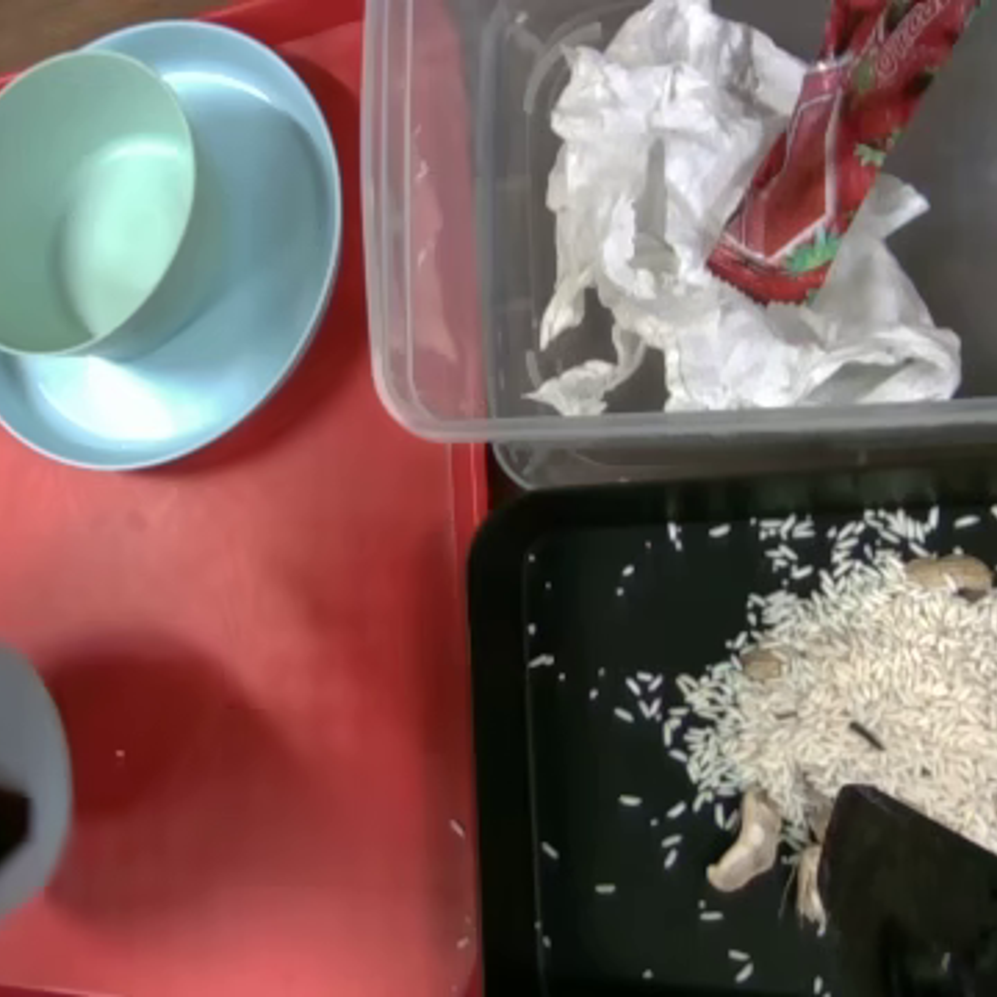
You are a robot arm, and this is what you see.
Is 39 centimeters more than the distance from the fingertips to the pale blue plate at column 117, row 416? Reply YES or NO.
YES.
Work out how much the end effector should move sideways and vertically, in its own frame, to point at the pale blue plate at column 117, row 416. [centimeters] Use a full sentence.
The in-plane displacement from the gripper axis to the pale blue plate at column 117, row 416 amounts to 11.5 centimeters to the left and 5.3 centimeters down.
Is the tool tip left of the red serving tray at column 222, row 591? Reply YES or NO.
NO.
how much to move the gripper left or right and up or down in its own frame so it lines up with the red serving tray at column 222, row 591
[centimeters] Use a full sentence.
Aligning the claw with the red serving tray at column 222, row 591 in the tool frame takes 6.7 centimeters to the left and 10.8 centimeters down.
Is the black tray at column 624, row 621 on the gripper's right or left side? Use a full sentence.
Relative to the end effector, the black tray at column 624, row 621 falls on the right.
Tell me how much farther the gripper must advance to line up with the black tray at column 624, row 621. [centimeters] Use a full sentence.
Only counting the approach direction, the black tray at column 624, row 621 is forward of the fingertip plane by 18.4 centimeters.
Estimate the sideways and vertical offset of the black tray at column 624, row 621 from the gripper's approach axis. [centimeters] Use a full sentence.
To center the black tray at column 624, row 621 on the tool axis, the gripper moves 7.7 centimeters to the right and 9.1 centimeters down.
